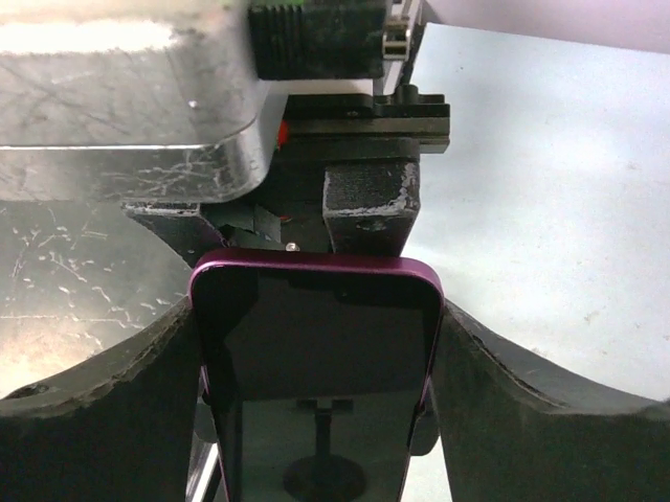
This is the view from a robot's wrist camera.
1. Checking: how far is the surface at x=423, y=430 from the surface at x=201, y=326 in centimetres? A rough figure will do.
approx 8 cm
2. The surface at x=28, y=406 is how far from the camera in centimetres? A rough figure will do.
Estimated at 6 cm.
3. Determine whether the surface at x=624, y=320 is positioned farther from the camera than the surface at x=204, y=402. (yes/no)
Yes.
